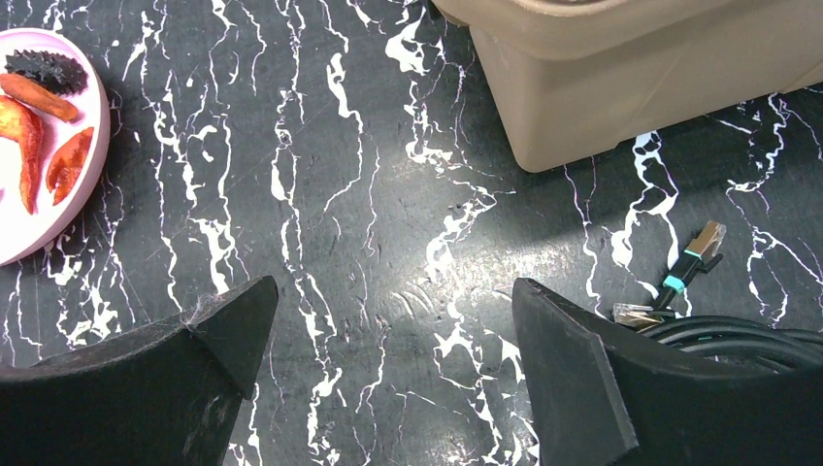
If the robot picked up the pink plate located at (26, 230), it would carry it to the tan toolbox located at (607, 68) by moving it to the right in the frame.
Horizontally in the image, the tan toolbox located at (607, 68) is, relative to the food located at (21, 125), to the right.
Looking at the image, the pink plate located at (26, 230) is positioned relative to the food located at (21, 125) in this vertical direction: down.
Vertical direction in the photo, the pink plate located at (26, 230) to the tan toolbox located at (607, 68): up.
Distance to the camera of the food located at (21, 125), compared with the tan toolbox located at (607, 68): farther.
